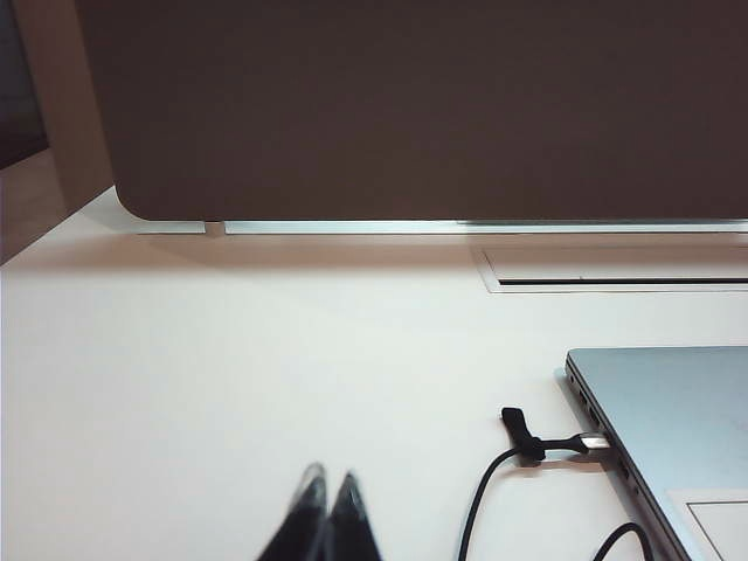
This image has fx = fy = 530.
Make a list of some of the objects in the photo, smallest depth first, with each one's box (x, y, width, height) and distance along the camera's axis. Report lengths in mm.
1. silver laptop: [566, 346, 182, 215], 325 mm
2. dark brown desk divider: [77, 0, 671, 220], 560 mm

